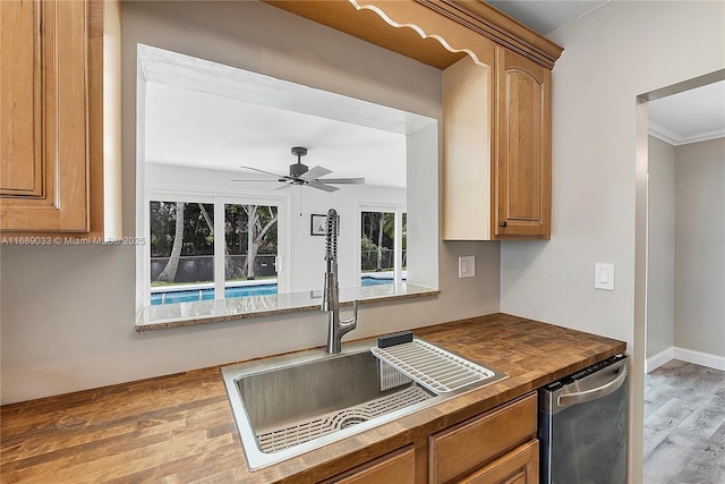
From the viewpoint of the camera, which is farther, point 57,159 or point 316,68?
point 316,68

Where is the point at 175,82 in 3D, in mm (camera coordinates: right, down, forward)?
(-739, -629, 1312)

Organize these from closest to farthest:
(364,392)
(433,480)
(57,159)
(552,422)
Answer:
(57,159)
(433,480)
(552,422)
(364,392)

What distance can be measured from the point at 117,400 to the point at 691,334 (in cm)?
482

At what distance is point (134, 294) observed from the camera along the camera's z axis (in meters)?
1.07

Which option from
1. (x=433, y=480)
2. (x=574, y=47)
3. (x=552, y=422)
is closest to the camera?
(x=433, y=480)

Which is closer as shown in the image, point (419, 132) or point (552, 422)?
point (552, 422)

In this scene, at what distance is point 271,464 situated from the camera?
2.21 ft

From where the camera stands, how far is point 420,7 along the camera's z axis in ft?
4.06

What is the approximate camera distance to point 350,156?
12.7 ft

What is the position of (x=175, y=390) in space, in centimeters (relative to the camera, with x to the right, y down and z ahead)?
(-57, 45, 101)

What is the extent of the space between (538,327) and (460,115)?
1.11 meters

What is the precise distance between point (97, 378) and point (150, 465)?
52 cm

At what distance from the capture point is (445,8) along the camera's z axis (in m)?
1.29

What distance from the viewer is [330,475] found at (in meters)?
0.69

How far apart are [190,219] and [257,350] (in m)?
3.79

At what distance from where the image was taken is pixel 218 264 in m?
4.61

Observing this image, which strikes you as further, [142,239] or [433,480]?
[142,239]

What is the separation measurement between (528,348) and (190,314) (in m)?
1.30

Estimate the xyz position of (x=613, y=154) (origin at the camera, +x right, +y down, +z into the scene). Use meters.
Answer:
(1.10, -0.38, 1.46)

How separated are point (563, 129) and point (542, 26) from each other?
529mm

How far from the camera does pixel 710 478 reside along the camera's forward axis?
1815mm

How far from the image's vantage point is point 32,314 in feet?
3.13
